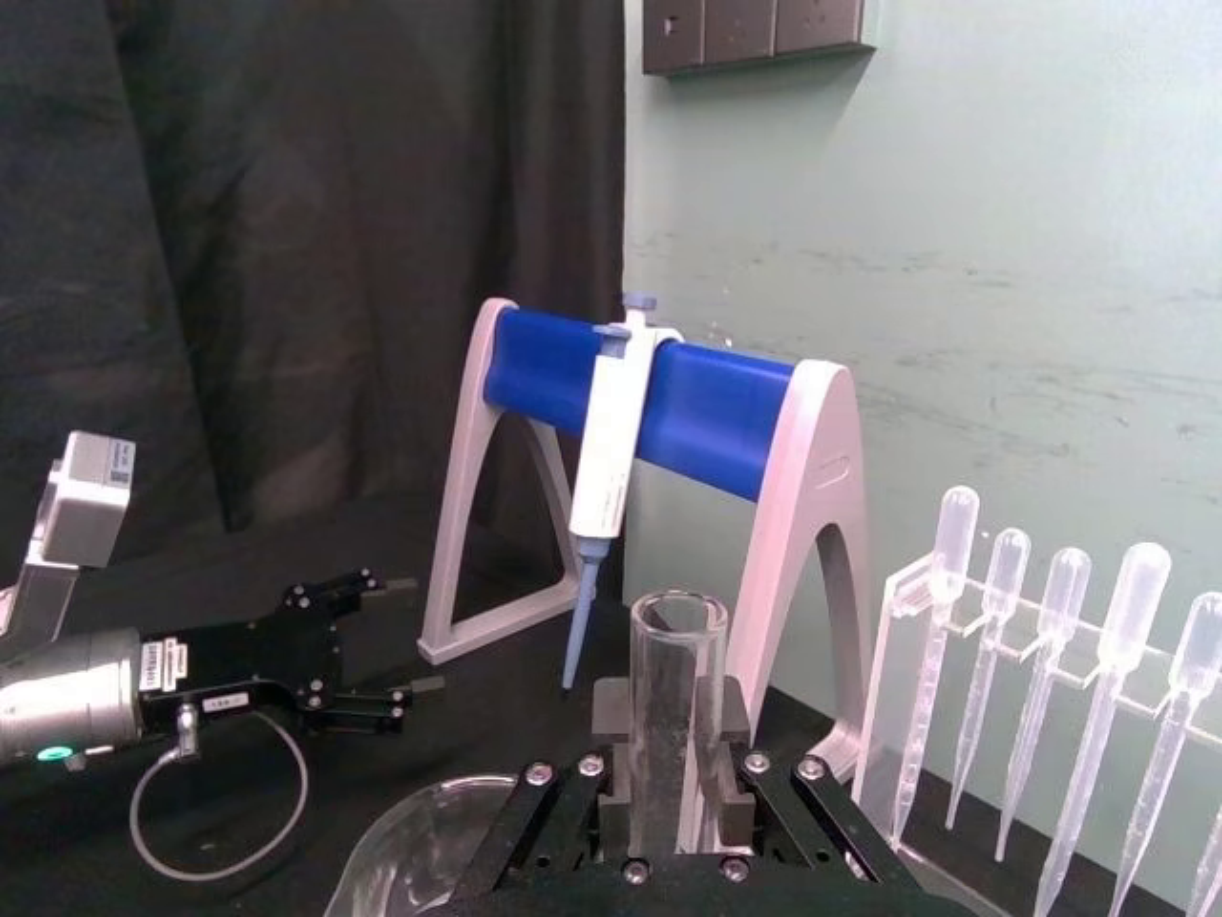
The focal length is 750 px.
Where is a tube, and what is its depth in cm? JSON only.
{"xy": [676, 682], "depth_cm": 13.7}
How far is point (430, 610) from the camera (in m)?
0.602
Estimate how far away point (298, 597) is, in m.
0.442
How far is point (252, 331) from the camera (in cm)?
76.3
